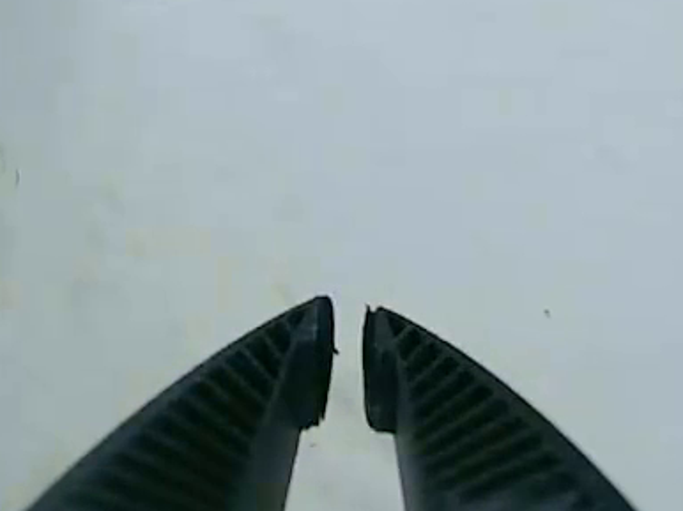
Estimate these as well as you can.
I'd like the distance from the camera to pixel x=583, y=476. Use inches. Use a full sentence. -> The distance from the camera to pixel x=583, y=476 is 3.7 in.
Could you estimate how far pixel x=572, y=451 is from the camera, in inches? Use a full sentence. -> From where the picture was taken, pixel x=572, y=451 is about 3.8 in away.
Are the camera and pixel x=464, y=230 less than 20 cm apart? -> no
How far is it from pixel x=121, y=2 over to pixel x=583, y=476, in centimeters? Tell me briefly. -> Straight-line distance, pixel x=121, y=2 to pixel x=583, y=476: 36.3 cm.
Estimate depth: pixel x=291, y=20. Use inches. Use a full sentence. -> The range from the camera to pixel x=291, y=20 is 15.6 in.
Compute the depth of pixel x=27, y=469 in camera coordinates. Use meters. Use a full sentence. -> The camera is separated from pixel x=27, y=469 by 0.240 m.
